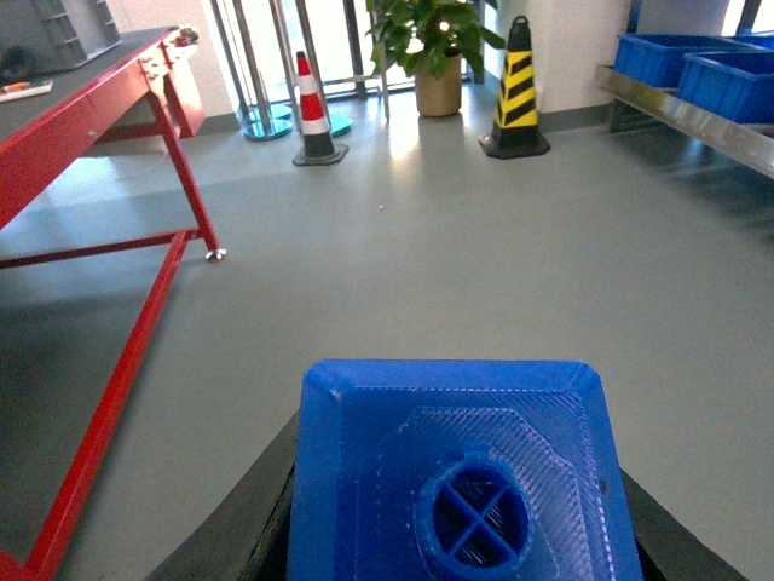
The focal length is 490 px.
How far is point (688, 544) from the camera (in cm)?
6.4
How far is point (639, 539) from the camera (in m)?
0.066
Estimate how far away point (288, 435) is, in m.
0.072
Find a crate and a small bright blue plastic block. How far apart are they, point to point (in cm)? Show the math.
Crate: pixel (727, 84), depth ≈ 177.2 cm
Small bright blue plastic block: pixel (457, 471), depth ≈ 6.1 cm
Offset in the image plane ≈ 145.5 cm
Depth offset = 177.2 - 6.1 = 171.1 cm
Distance = √(offset in the image plane² + depth offset²) = √(145.5² + 171.1²) = 224.6 cm
